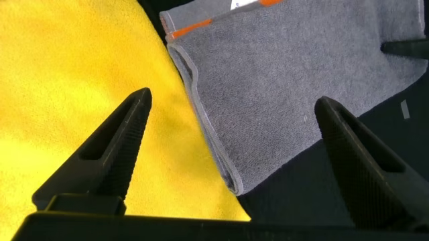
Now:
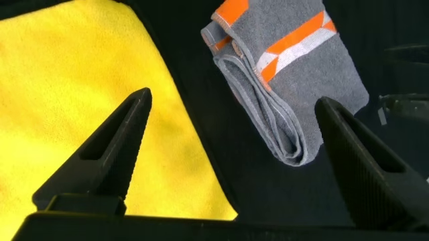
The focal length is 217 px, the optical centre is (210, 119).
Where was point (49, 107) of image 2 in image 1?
[40, 105]
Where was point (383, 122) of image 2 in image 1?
[406, 116]
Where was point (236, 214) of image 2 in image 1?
[249, 218]
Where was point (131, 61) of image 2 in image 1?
[130, 52]
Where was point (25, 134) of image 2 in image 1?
[13, 136]
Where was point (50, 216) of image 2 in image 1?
on the gripper
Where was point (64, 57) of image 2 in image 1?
[54, 48]
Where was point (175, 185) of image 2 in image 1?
[183, 189]
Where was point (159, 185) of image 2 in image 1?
[164, 189]
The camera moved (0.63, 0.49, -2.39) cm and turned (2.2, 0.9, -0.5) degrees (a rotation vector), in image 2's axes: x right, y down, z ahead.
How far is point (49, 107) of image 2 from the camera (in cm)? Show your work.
Same point in image 1: (40, 105)
Lens distortion: small
Corrected for the turn = (40, 105) rotated by (-2.2, -0.9, 0.5) degrees = (35, 112)
Shift in x = 35 - 49 = -14 px
Pixels from centre = 35 - 210 = -175 px
Depth = (focal length * move right - pixels from centre * move ahead) / shift = (217 * 0.63 - (-175) * (-2.39)) / (-14) = (136.71 - 418.25) / (-14) = -281.54 / (-14) = 20.1 cm
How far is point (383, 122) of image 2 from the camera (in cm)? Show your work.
Same point in image 1: (406, 116)
Lens distortion: small
Corrected for the turn = (406, 116) rotated by (-2.2, -0.9, 0.5) degrees = (400, 126)
Shift in x = 400 - 383 = 17 px
Pixels from centre = 400 - 210 = 190 px
Depth = (focal length * move right - pixels from centre * move ahead) / shift = (217 * 0.63 - 190 * (-2.39)) / 17 = (136.71 - (-454.1)) / 17 = 590.81 / 17 = 34.8 cm
